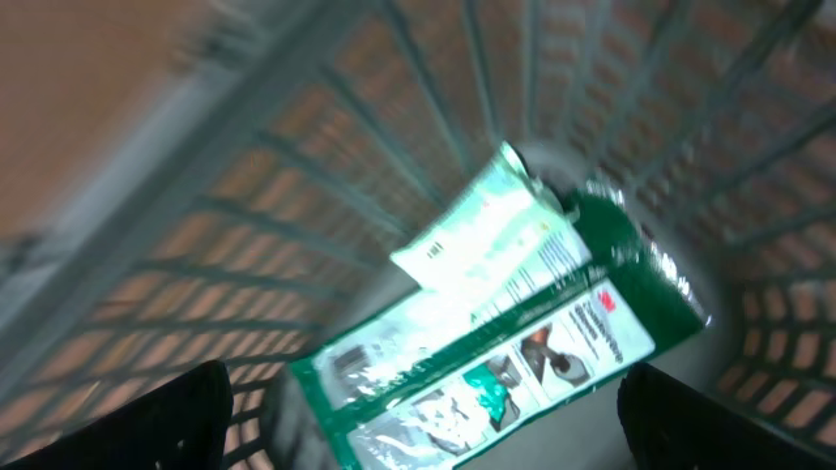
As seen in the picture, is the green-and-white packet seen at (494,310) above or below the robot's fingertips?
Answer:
In the picture, the green-and-white packet seen at (494,310) is above the robot's fingertips.
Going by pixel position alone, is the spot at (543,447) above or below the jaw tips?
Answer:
The spot at (543,447) appears below the jaw tips in the photo.
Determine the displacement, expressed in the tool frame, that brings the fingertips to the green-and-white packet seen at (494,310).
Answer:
Measured from the fingertips in gripper coordinates, the green-and-white packet seen at (494,310) lies 5.7 cm to the right, 12.6 cm down and 20.1 cm forward.
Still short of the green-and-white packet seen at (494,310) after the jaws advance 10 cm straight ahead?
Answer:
Yes.
